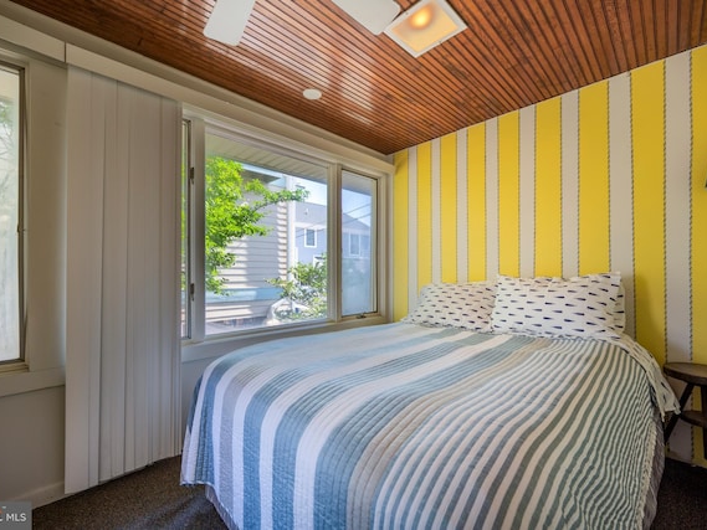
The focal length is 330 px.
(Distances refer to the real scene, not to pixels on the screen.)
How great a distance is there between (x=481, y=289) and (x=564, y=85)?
1.52 m

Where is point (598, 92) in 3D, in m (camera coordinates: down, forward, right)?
(-1.17, 2.27, 1.65)

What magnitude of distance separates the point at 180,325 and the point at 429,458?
5.64 feet

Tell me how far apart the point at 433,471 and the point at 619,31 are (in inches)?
92.6

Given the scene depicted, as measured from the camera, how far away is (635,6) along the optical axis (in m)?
1.60

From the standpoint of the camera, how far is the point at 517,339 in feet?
6.48

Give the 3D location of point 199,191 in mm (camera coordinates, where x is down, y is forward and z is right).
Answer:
(-486, 2122, -1024)

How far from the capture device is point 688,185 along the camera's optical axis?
196 centimetres

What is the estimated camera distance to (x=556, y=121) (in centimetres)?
244

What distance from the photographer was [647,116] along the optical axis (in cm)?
210

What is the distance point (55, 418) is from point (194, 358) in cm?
69

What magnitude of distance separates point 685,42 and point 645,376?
187 centimetres

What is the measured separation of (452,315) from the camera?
7.98ft

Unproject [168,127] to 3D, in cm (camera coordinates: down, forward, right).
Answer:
(-82, 189, -110)

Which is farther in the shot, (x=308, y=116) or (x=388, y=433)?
(x=308, y=116)

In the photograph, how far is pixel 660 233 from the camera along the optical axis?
80.7 inches

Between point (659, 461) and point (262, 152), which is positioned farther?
point (262, 152)

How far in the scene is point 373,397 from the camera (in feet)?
3.35

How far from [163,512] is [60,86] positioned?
6.98ft

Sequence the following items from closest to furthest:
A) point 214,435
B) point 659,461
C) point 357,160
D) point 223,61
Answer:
point 214,435, point 659,461, point 223,61, point 357,160

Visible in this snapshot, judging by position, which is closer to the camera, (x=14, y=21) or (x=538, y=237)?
(x=14, y=21)

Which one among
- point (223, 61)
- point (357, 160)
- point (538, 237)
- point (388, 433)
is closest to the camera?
point (388, 433)

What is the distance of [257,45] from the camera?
179 centimetres
